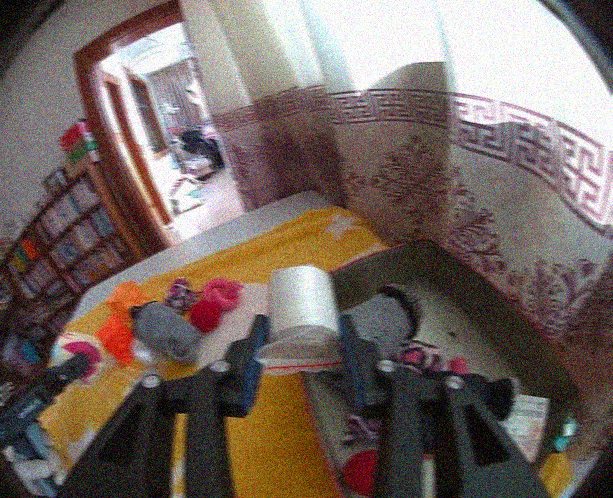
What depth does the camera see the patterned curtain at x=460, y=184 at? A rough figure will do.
169 mm
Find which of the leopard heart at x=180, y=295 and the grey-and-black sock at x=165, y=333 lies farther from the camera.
The leopard heart
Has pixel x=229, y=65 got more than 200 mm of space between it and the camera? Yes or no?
Yes
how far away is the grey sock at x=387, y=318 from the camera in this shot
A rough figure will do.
168 mm
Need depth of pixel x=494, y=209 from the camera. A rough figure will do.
148 mm
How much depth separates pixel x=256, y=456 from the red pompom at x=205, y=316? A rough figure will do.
120 mm
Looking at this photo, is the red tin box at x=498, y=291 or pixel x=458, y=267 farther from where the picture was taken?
Pixel x=458, y=267
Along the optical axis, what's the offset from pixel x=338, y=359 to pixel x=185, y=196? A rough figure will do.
2770 mm
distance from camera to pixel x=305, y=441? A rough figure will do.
153 mm
